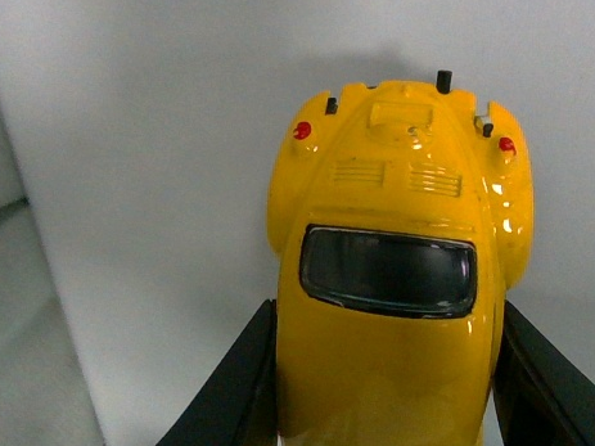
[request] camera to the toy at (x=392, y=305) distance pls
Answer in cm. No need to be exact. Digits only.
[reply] 7
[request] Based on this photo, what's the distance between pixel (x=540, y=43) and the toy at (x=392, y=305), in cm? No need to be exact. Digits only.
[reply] 6
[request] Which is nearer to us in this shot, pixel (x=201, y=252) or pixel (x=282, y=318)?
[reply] pixel (x=282, y=318)
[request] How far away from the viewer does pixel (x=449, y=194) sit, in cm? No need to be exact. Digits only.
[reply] 8
